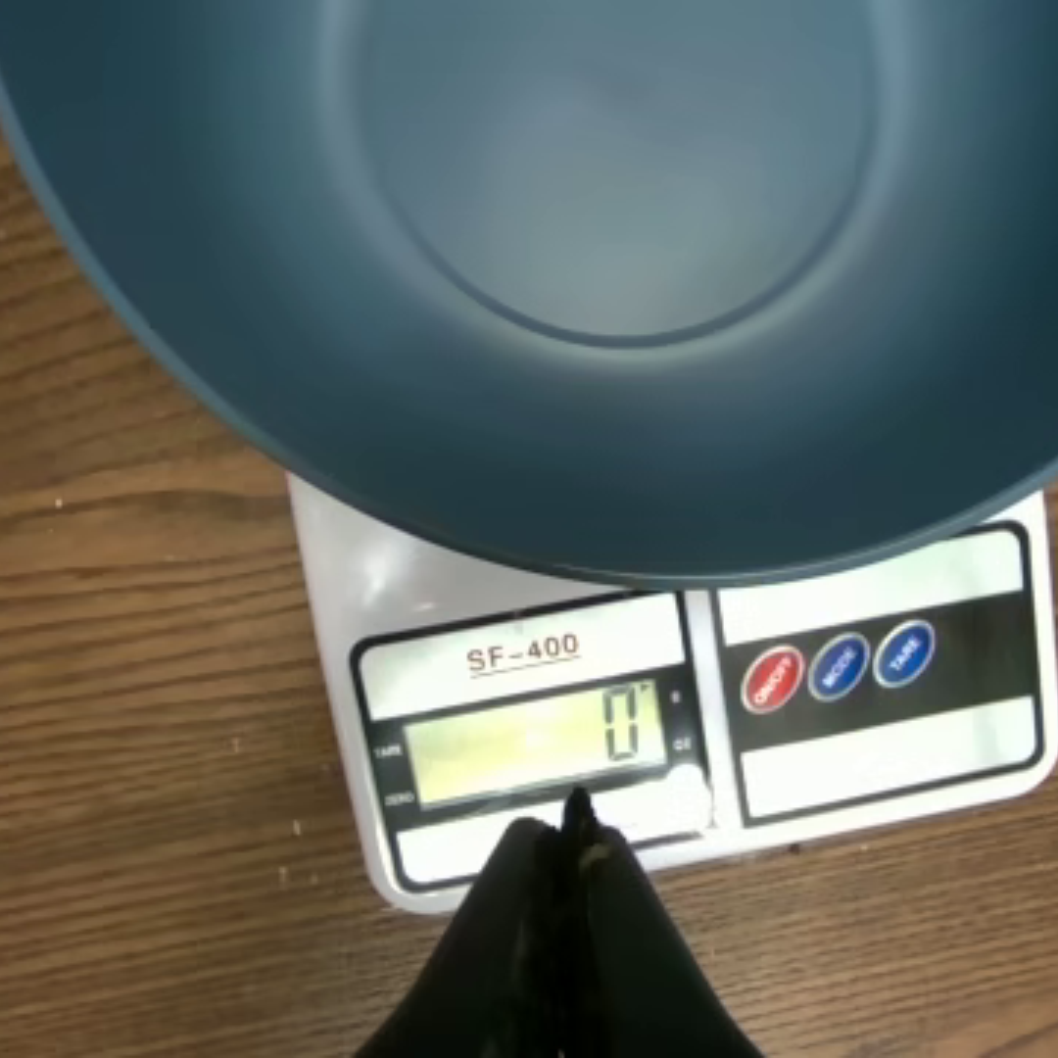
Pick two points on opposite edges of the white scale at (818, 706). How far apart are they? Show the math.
Actual span ~ 15.3 cm
Edges: (330, 696), (1056, 696)
Span in pixels = 1056 - 330 = 726 px
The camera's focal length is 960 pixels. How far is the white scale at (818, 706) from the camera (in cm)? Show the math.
Depth = focal length * actual span / span in pixels = 960 * 15.3 / 726 = 20.2 cm
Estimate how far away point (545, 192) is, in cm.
17.9
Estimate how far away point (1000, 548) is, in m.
0.199
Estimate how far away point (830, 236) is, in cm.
17.9
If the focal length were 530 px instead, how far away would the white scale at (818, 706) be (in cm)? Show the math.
Depth = focal length * actual span / span in pixels = 530 * 15.3 / 726 = 11.2 cm
